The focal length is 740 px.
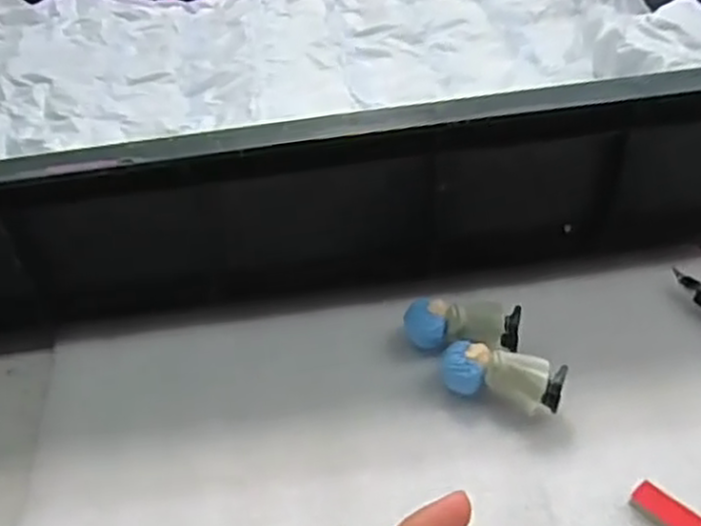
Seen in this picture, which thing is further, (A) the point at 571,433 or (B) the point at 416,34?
(B) the point at 416,34

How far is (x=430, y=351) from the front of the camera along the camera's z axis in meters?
0.420

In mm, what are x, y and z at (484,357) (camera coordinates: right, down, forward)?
(68, 50, 394)

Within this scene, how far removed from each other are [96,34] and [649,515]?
53.8 cm

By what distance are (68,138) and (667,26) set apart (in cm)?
38.4

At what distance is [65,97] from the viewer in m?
0.526

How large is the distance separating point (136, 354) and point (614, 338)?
0.276m

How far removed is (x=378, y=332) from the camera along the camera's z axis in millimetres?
433

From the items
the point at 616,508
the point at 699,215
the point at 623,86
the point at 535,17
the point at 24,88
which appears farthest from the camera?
the point at 535,17

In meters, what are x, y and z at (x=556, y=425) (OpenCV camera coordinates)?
(0.105, 0.084, 0.395)

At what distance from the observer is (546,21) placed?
593 mm

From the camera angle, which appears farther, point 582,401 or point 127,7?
point 127,7

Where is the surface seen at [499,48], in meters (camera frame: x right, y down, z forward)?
(0.107, -0.159, 0.556)

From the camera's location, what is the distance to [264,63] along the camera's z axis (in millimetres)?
547

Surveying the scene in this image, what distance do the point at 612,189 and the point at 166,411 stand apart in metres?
0.286

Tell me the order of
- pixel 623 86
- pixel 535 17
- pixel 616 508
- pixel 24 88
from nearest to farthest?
pixel 616 508 < pixel 623 86 < pixel 24 88 < pixel 535 17

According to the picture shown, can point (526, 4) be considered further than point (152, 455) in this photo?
Yes

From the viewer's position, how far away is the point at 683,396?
401 millimetres

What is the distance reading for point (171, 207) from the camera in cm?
46.0

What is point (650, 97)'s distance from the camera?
0.394 meters

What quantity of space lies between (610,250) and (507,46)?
0.179 metres

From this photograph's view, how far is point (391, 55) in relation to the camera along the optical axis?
0.560 m

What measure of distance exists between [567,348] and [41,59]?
1.461ft
